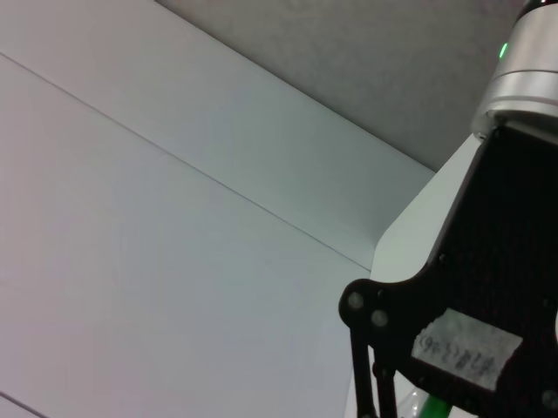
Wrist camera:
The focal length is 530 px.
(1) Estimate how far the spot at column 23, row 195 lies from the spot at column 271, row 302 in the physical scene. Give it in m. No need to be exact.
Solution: 0.31 m
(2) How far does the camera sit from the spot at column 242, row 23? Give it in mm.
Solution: 973 mm
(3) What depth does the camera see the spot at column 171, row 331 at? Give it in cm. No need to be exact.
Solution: 57 cm
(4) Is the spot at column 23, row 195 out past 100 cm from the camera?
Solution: No
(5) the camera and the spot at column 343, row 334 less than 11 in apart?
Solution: No
